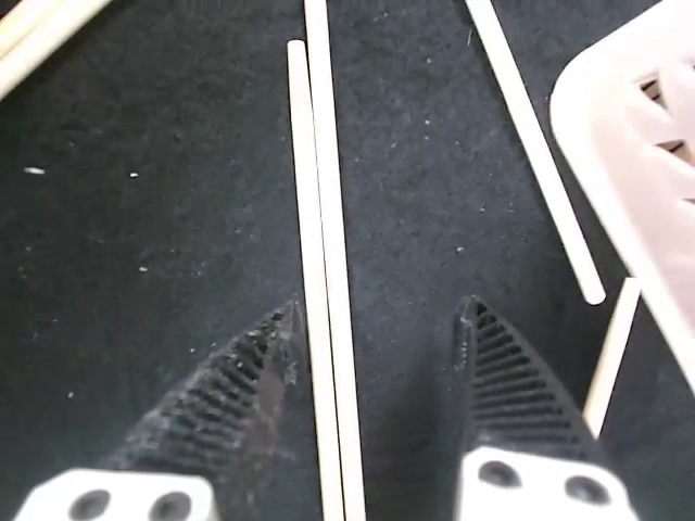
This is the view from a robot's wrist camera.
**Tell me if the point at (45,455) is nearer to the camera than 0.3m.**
Yep

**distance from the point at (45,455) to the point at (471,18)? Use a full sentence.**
Going straight from the point at (45,455) to the point at (471,18) covers 0.162m.

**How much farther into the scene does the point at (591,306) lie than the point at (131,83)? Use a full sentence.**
The difference in camera distance, the point at (591,306) minus the point at (131,83), is 0.024m.

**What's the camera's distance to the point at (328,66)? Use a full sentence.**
In camera coordinates, the point at (328,66) has a depth of 0.132m.

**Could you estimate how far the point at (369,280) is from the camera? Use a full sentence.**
The z-distance from the camera to the point at (369,280) is 0.138m.

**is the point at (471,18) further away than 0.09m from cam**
Yep

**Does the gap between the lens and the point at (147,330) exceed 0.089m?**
Yep

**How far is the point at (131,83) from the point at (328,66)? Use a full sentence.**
As the crow flies, the point at (131,83) to the point at (328,66) is 0.050m.

